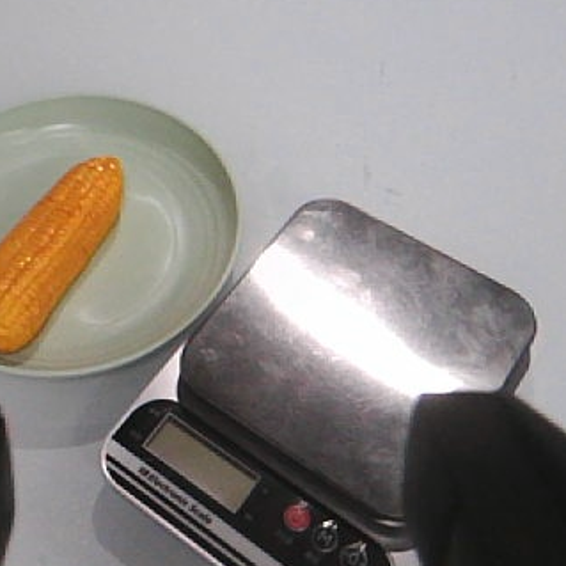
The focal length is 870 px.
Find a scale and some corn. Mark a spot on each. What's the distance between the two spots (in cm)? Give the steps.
Scale: pixel (261, 446), depth ≈ 40.6 cm
Corn: pixel (22, 279), depth ≈ 44.6 cm
Offset across the image ≈ 14.0 cm
Depth offset = 44.6 - 40.6 = 4.0 cm
Distance = √(offset across the image² + depth offset²) = √(14.0² + 4.0²) = 14.6 cm
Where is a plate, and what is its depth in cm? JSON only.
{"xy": [164, 265], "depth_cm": 49.6}
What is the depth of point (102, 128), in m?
0.551
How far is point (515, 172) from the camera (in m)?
0.543
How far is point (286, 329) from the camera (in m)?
0.433
